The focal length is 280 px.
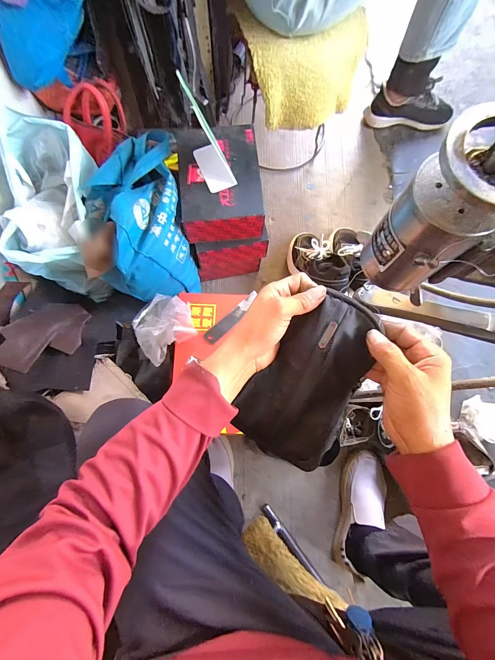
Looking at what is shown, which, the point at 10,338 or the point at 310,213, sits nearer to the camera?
the point at 10,338

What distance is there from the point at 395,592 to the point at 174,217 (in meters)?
0.81

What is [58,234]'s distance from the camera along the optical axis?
556mm

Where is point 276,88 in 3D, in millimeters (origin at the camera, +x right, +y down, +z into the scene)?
(58, -500, 635)

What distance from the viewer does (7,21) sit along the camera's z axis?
0.49 meters

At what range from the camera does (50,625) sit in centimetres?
15.5

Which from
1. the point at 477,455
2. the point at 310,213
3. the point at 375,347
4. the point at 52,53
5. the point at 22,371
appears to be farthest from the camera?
the point at 310,213

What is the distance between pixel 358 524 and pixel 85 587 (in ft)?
1.88

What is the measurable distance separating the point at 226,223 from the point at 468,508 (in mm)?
562

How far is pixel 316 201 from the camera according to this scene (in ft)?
2.75

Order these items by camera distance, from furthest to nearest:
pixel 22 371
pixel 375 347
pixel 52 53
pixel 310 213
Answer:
pixel 310 213, pixel 52 53, pixel 22 371, pixel 375 347

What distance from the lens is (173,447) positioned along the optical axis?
0.871ft

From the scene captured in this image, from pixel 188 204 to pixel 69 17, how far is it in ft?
1.11

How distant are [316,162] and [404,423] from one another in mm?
824

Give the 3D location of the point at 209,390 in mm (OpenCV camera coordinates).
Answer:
(-41, 65, 278)

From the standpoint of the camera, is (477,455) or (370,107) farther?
(370,107)

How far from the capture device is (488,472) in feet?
1.89

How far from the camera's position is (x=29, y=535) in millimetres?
210

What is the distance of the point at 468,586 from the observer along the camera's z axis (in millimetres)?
225

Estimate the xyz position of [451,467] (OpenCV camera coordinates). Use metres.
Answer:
(0.182, 0.125, 0.246)

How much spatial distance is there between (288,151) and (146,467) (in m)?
0.92

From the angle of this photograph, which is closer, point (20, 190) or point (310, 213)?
point (20, 190)

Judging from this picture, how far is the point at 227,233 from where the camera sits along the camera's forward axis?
24.39 inches
